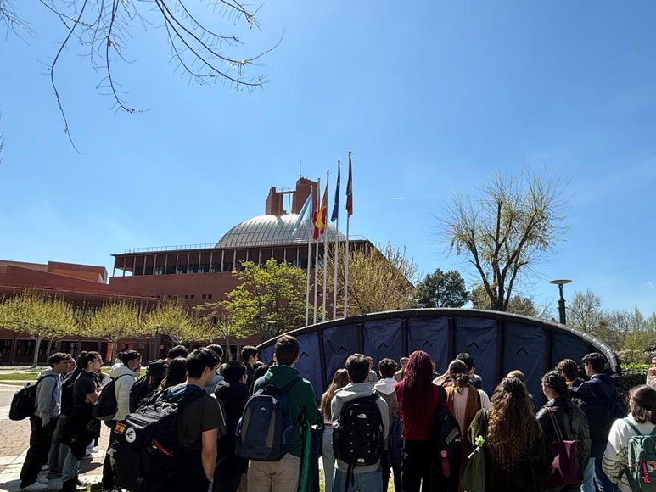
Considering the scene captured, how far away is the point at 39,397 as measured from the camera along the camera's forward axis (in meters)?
6.34

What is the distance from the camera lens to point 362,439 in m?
3.37

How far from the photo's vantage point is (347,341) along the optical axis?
11488mm

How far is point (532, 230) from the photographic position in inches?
840

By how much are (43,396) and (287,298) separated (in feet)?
73.2

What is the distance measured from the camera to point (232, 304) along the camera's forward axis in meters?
31.7

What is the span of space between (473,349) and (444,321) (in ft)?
3.26

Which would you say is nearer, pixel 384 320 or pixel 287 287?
pixel 384 320

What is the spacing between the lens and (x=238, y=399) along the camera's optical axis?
402 cm

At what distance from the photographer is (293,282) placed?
2963 cm

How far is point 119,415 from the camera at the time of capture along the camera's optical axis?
562 cm

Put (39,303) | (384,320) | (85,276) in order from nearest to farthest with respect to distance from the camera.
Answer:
1. (384,320)
2. (39,303)
3. (85,276)

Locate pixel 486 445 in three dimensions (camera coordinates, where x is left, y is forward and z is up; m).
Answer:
(-1.37, 3.25, -1.74)

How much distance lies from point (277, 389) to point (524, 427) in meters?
2.11

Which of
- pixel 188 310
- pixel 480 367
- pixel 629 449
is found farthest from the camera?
pixel 188 310

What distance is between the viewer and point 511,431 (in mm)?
3066

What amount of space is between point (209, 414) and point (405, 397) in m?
1.77

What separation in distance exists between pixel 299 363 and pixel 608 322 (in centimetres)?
3908

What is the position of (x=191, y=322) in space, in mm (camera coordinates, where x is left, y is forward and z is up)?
(13629, 43542, -8226)

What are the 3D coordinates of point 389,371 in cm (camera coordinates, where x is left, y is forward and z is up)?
(-75, 475, -153)

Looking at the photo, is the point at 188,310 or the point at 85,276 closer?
the point at 188,310

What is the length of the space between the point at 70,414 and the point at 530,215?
70.4ft

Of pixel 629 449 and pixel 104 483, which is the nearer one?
pixel 629 449
